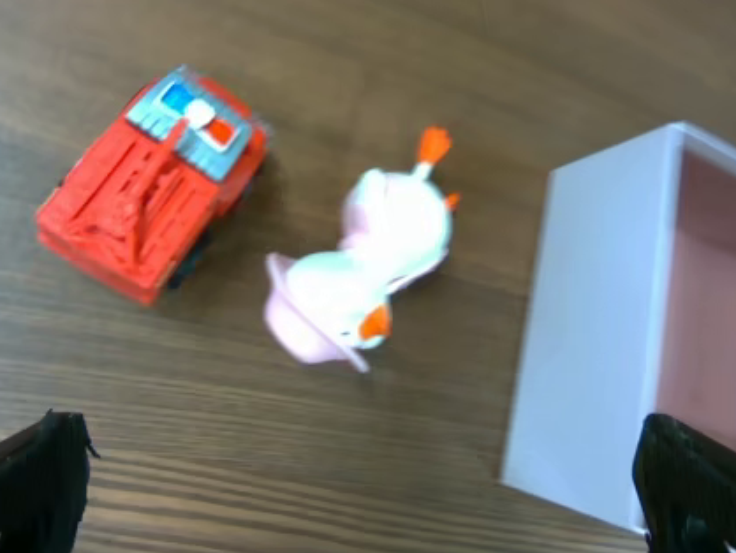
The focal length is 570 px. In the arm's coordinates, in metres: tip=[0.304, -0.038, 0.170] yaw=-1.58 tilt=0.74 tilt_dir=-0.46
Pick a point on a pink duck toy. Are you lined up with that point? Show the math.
Pink duck toy: pixel (326, 312)
Spot straight below the gripper: (214, 385)
Offset right in the picture ≈ 0.038 m
Offset up in the picture ≈ 0.031 m
Picture right, in the arm's axes = (cos(yaw), sin(yaw)) = (cos(-1.58), sin(-1.58)) = (-0.009, -1.000)
Picture up, in the arm's axes = (-sin(yaw), cos(yaw)) = (1.000, -0.009)
Move = offset right * picture right + offset up * picture up = 0.038 * (-0.009, -1.000) + 0.031 * (1.000, -0.009) = (0.031, -0.038) m
Goal = tip + move = (0.304, -0.038) + (0.031, -0.038) = (0.335, -0.076) m
Distance to move = sqrt(0.031^2 + (-0.038)^2) = 0.049 m
Lined up (within 0.02 m)? 0.049 >= 0.02, so no
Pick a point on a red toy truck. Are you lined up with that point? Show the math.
Red toy truck: pixel (159, 178)
Spot straight below the gripper: (214, 385)
Offset right in the picture ≈ -0.033 m
Offset up in the picture ≈ 0.074 m
Picture right, in the arm's axes = (cos(yaw), sin(yaw)) = (cos(-1.58), sin(-1.58)) = (-0.009, -1.000)
Picture up, in the arm's axes = (-sin(yaw), cos(yaw)) = (1.000, -0.009)
Move = offset right * picture right + offset up * picture up = -0.033 * (-0.009, -1.000) + 0.074 * (1.000, -0.009) = (0.074, 0.032) m
Goal = tip + move = (0.304, -0.038) + (0.074, 0.032) = (0.378, -0.006) m
Distance to move = sqrt(0.074^2 + 0.032^2) = 0.081 m
Lined up (within 0.02 m)? 0.081 >= 0.02, so no
